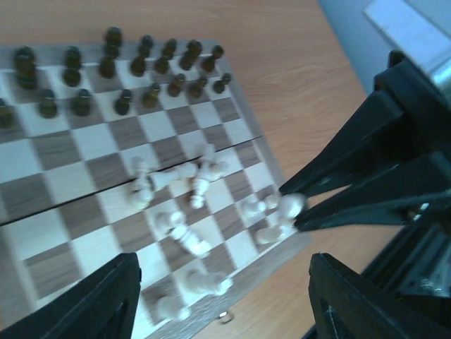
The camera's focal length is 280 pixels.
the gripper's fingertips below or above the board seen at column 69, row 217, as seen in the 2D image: Below.
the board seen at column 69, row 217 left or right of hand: Left.
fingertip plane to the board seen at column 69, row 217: 10.5 cm.
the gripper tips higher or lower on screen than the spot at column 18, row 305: Higher.
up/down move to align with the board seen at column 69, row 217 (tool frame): Down by 5.0 cm.
